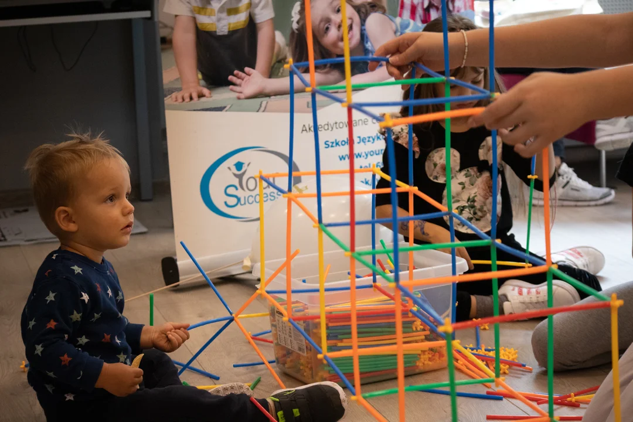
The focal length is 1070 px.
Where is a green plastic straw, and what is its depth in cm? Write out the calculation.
Position in the image: (428, 247)
Edge pixels: (354, 253), (490, 241)
Span in pixels = √((490 − 354)² + (253 − 241)²) = 137 px
Physical span ≈ 19.2 cm
Depth = focal length × physical span ÷ span in pixels = 1070 × 19.2 ÷ 137 = 150.0 cm
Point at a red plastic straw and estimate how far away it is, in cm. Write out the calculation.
Position in the image: (531, 315)
Edge pixels: (452, 326), (609, 303)
Span in pixels = √((609 − 452)² + (326 − 303)²) = 159 px
Physical span ≈ 19.8 cm
Depth = focal length × physical span ÷ span in pixels = 1070 × 19.8 ÷ 159 = 133.2 cm
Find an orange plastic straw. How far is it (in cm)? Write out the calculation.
Position in the image: (477, 276)
Edge pixels: (401, 284), (547, 269)
Span in pixels = √((547 − 401)² + (284 − 269)²) = 147 px
Physical span ≈ 18.9 cm
Depth = focal length × physical span ÷ span in pixels = 1070 × 18.9 ÷ 147 = 137.6 cm
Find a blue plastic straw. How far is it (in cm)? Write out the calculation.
Position in the image: (317, 158)
Edge pixels: (313, 92), (321, 223)
Span in pixels = √((321 − 313)² + (223 − 92)²) = 131 px
Physical span ≈ 19.1 cm
Depth = focal length × physical span ÷ span in pixels = 1070 × 19.1 ÷ 131 = 156.0 cm
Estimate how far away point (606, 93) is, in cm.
133.1
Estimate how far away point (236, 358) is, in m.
2.195
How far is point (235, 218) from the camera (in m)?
2.875
